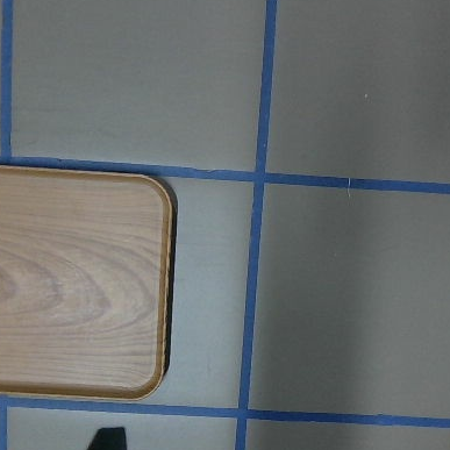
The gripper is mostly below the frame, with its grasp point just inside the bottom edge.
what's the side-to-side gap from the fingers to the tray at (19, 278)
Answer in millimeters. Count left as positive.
+233
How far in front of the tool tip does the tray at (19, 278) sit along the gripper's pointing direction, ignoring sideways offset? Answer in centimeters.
36
